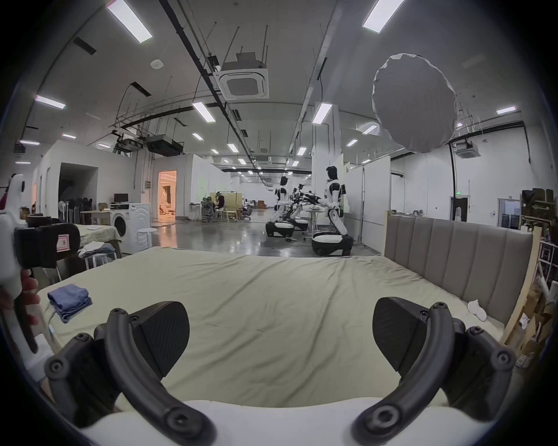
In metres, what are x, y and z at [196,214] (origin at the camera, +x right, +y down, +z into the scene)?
(-3.740, -0.409, 6.923)

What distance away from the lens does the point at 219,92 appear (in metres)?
3.353

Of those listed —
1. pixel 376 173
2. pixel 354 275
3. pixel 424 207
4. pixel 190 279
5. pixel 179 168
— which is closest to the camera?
pixel 190 279

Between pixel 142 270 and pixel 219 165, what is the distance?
879.0cm

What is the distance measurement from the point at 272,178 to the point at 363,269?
8.287m

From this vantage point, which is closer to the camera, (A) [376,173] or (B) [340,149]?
(A) [376,173]

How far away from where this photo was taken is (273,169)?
869.6 cm

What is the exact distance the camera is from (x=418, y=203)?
800.1cm

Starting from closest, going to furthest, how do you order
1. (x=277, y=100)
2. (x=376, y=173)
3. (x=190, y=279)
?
(x=190, y=279) < (x=376, y=173) < (x=277, y=100)

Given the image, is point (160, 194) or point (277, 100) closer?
point (277, 100)

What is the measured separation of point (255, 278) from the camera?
79.4 centimetres

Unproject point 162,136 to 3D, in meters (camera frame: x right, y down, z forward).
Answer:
(-4.602, -3.410, 4.906)

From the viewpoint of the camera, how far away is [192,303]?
51.4 centimetres

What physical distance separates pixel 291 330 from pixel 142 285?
0.670m

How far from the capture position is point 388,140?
24.351ft

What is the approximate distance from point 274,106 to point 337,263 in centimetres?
761.5

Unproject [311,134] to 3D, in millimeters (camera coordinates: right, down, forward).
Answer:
(1518, -4196, 6989)

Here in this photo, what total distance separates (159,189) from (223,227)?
4421 millimetres

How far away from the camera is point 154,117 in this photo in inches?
142.07

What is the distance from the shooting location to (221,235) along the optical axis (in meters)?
4.339

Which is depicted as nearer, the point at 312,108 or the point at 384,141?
the point at 312,108

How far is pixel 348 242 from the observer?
8.646 ft

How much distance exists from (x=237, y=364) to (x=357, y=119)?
901.8 cm
